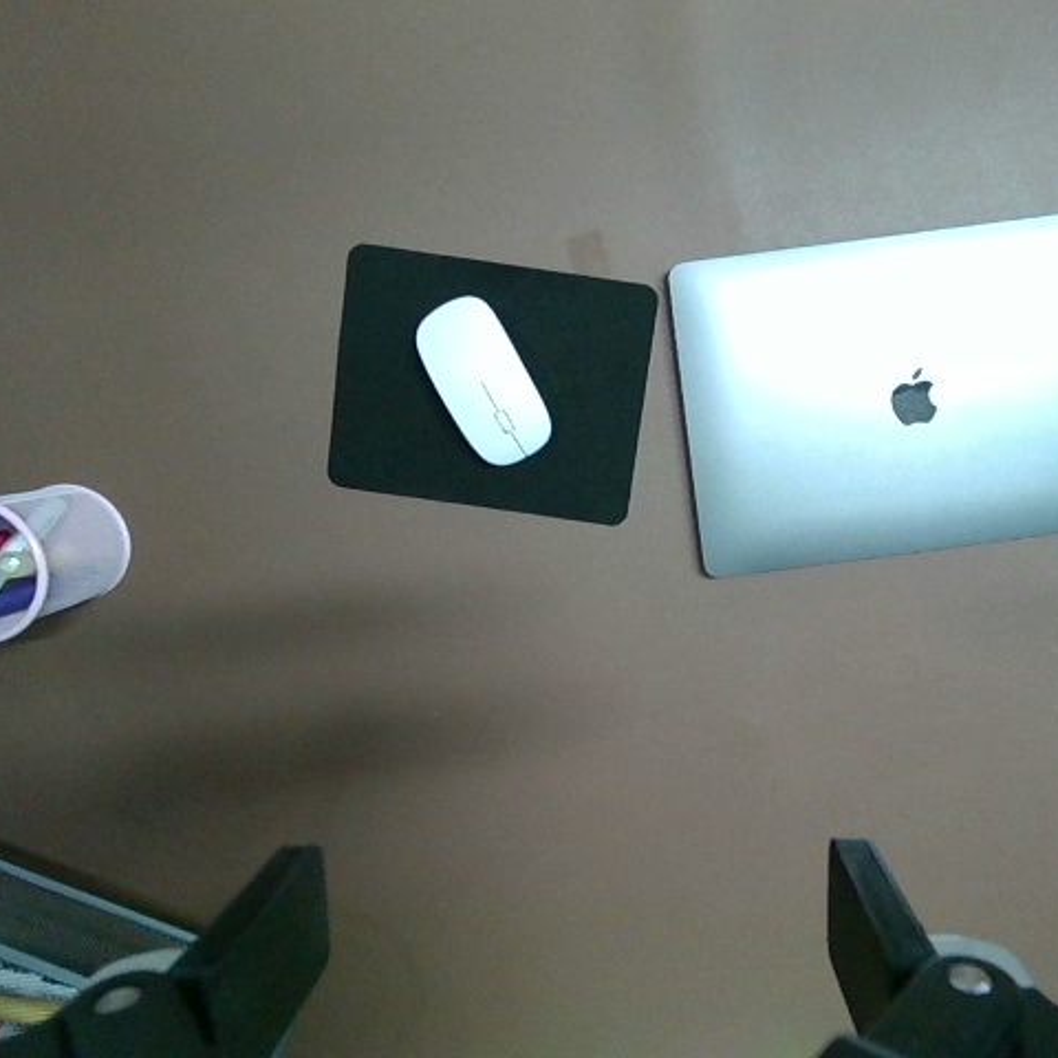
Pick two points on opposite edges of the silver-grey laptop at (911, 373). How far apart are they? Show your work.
True span ≈ 21.1 cm
Edges: (894, 235), (934, 548)
Span in pixels = sqrt((934 - 894)^2 + (548 - 235)^2) = 316 px
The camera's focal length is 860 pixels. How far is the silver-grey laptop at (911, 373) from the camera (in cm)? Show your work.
Depth = focal length * true span / span in pixels = 860 * 21.1 / 316 = 57.4 cm
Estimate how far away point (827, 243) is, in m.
0.561
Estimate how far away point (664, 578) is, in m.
0.596
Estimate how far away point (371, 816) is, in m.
0.621
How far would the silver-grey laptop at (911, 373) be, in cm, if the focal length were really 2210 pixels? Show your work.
Depth = focal length * true span / span in pixels = 2210 * 21.1 / 316 = 147.6 cm
